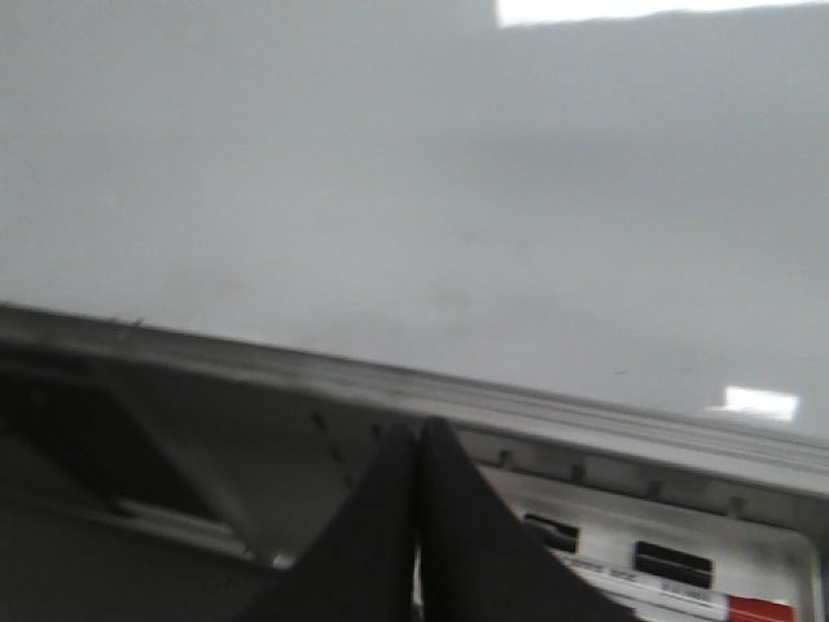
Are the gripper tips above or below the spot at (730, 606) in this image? above
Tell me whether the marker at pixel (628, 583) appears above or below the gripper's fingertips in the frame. below
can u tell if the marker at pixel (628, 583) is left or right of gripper right
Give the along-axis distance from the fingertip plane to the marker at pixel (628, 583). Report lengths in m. about 0.169 m
